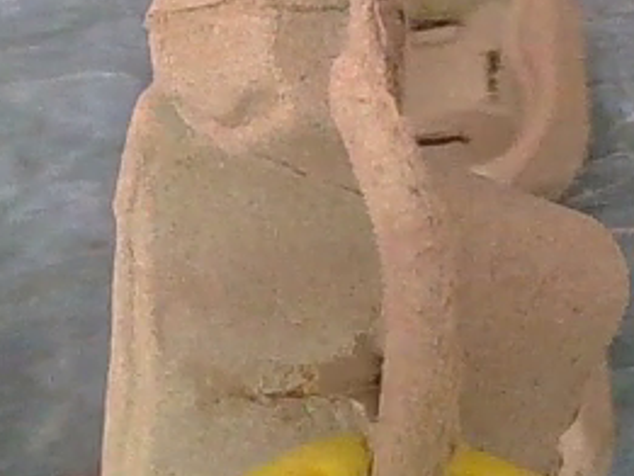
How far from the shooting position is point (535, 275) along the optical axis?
0.11 metres

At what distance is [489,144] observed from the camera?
1.050ft

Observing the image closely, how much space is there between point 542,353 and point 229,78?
49 millimetres

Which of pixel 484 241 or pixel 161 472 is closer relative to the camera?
pixel 484 241

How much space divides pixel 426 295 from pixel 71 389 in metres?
0.39

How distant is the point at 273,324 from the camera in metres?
0.16

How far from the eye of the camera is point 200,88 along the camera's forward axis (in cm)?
12.1

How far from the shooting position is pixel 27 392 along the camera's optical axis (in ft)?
1.50

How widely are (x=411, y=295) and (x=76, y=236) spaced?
40.6cm

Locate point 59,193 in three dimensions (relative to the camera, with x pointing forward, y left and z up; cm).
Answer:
(47.5, 12.4, 2.3)

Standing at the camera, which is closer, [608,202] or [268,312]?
[268,312]

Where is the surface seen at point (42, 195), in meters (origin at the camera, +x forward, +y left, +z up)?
(0.479, 0.133, 0.022)

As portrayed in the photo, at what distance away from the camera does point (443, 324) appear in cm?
7.8

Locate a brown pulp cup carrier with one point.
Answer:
[326,44]

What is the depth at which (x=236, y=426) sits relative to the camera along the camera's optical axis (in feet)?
0.52

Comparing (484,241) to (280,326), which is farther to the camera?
(280,326)

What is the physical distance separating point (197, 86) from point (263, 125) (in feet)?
0.05

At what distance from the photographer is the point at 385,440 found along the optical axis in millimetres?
79
